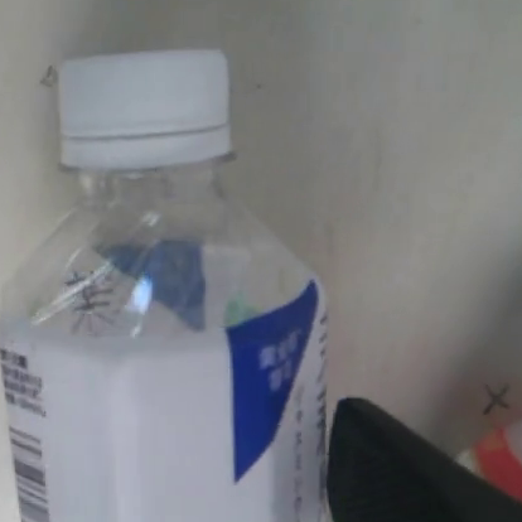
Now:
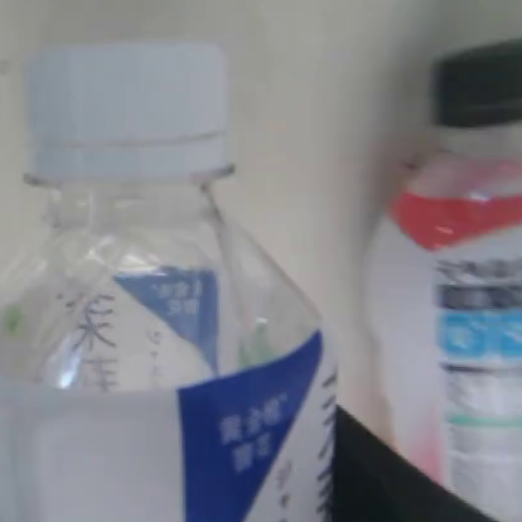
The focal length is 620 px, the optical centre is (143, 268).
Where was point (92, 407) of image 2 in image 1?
moved
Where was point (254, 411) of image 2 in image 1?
moved
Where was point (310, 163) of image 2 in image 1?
[391, 353]
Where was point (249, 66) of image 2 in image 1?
[372, 211]
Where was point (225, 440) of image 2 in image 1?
moved
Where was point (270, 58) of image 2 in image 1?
[402, 213]
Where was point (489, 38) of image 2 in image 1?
out of view
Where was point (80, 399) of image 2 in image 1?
moved
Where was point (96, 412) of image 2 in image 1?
moved
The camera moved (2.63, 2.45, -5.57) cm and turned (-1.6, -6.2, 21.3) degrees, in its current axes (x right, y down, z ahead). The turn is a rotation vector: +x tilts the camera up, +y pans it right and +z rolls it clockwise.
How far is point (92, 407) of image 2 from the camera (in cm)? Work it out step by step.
Match in image 1: it moved, so can't triangulate
Estimated depth ≈ 7.6 cm
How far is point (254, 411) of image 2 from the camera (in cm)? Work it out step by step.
Match in image 1: it moved, so can't triangulate
Estimated depth ≈ 7.9 cm
